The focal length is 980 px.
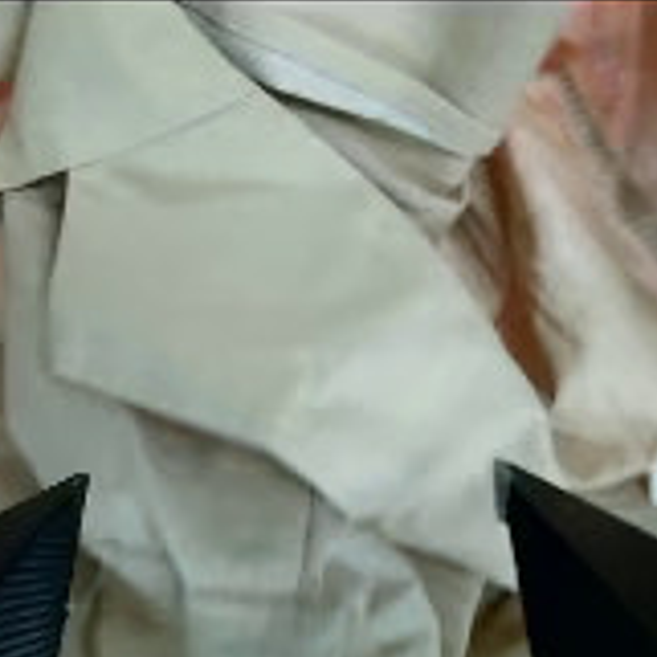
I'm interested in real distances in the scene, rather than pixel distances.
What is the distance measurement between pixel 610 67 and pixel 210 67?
10.2cm

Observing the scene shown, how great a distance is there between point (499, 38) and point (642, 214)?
0.221 ft

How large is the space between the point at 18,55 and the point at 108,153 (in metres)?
0.030

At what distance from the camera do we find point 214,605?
28.3cm

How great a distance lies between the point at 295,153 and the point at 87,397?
0.084m

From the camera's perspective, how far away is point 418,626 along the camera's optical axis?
30.2 centimetres

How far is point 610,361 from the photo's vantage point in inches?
11.25

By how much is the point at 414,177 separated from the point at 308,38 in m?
0.046

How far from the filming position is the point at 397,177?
0.257 m

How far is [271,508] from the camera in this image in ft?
0.906

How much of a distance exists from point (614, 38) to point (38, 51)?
14.0 cm

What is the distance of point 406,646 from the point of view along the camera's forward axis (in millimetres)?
304

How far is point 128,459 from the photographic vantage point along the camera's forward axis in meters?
0.263

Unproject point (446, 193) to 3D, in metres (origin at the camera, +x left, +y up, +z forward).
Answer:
(-0.031, 0.035, 0.261)

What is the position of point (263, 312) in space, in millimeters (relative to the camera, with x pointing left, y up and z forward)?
(17, 4, 251)

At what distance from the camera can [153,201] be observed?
0.795ft

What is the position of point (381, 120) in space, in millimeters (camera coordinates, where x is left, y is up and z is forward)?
(-13, 52, 249)

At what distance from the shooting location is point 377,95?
24.5cm
